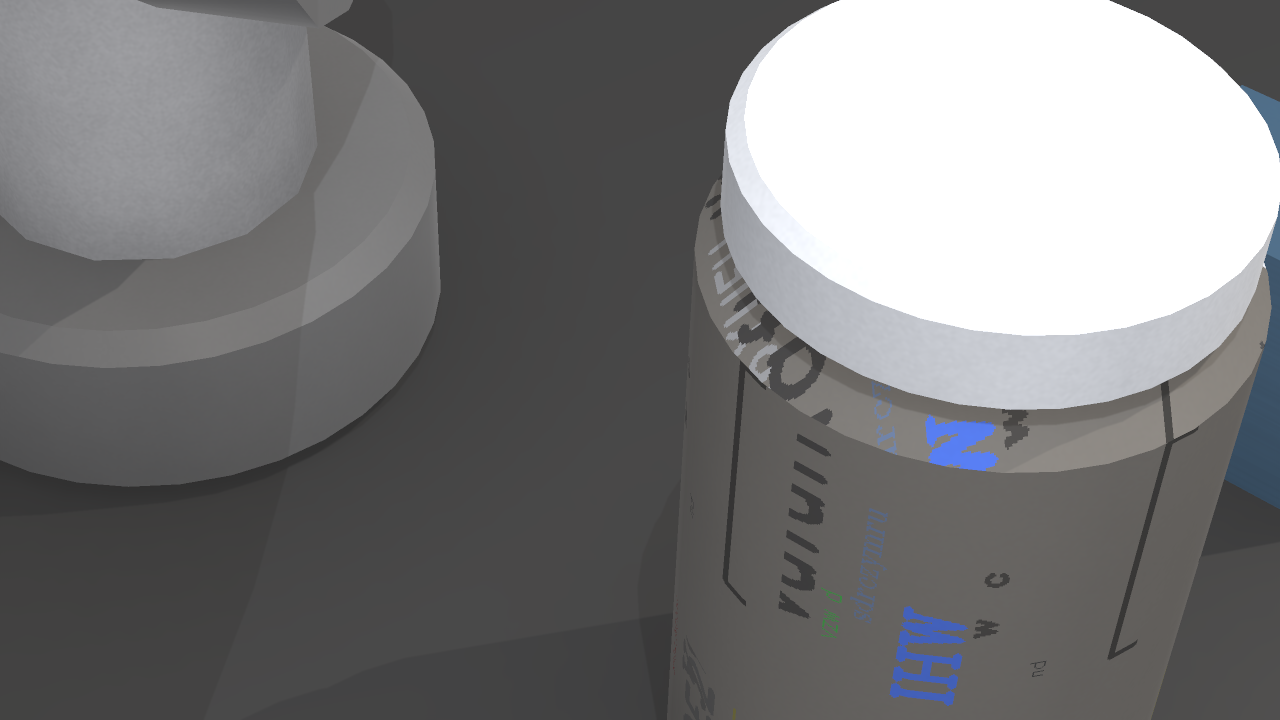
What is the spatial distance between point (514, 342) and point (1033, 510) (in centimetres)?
16.5

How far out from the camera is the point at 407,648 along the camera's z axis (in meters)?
0.355

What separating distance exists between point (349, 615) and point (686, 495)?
8.6cm

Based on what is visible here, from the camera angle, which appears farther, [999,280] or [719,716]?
[719,716]

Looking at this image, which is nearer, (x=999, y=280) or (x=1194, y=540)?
(x=999, y=280)

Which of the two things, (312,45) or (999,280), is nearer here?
(999,280)

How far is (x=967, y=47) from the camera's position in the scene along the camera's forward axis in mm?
269

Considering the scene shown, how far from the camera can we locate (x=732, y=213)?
25.8cm

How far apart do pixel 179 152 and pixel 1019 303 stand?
0.159m

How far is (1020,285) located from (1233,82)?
0.045 metres

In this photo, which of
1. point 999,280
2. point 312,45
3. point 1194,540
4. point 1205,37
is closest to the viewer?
point 999,280

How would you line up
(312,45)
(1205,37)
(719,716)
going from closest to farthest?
(719,716) < (312,45) < (1205,37)

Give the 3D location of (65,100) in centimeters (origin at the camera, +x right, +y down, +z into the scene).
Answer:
(-8.5, -3.8, 34.2)

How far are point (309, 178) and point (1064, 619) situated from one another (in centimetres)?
16.3

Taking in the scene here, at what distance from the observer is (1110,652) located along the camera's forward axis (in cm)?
27.9

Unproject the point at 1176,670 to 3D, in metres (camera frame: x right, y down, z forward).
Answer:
(0.083, 0.048, 0.356)

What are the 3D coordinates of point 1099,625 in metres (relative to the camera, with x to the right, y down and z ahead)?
(0.054, 0.031, 0.273)

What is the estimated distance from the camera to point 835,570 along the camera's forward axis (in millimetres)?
267

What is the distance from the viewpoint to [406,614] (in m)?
0.360

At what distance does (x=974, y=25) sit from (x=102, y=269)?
155 mm

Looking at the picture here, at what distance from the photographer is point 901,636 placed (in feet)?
0.888

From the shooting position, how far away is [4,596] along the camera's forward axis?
0.361 m

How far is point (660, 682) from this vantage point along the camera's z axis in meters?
0.352
